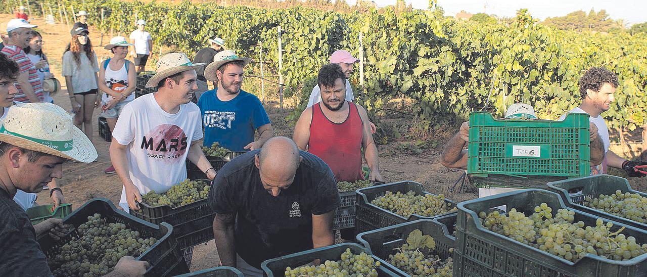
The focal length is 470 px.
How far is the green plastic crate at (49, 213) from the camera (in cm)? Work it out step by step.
Edges: (28, 217), (72, 207)
Actual size: about 32.6 cm
Size in the image = sqrt((72 - 28)^2 + (217 - 207)^2) = 45 px
Distance = focal length * actual size / size in the image = 470 * 32.6 / 45 = 340.5 cm
